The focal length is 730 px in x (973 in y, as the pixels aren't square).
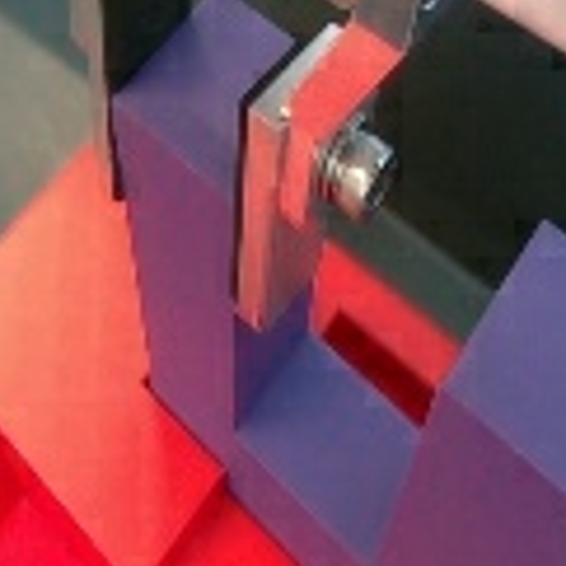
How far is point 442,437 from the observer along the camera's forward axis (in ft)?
0.387

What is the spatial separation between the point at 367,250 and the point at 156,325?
13.6 cm

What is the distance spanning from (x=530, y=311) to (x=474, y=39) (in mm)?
159

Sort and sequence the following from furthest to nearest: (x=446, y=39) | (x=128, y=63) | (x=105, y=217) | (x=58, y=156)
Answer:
(x=58, y=156)
(x=446, y=39)
(x=105, y=217)
(x=128, y=63)

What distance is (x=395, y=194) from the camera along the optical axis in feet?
0.978

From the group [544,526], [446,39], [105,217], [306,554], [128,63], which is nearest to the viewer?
[544,526]

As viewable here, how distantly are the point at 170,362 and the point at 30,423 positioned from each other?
0.157 feet

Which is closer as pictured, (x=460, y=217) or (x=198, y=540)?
(x=198, y=540)

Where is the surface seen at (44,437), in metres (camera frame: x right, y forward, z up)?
(-0.066, 0.194, -0.032)

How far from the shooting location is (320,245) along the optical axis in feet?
0.477

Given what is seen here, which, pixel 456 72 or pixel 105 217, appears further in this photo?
pixel 456 72

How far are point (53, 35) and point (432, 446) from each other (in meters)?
0.285

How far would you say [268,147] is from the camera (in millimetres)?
115

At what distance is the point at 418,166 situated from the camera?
0.948ft

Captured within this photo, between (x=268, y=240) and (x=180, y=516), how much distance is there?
82mm

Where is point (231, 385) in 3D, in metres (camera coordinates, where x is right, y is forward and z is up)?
(-0.012, 0.165, -0.018)

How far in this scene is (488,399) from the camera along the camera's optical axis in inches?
4.37

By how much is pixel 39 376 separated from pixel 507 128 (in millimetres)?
168

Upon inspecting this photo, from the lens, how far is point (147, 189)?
0.143 metres

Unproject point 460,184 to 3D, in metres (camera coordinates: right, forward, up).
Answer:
(0.063, 0.281, 0.026)

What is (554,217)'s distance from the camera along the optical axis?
0.265 m

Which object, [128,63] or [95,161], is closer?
[128,63]

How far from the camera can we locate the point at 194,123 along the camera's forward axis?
0.133 metres
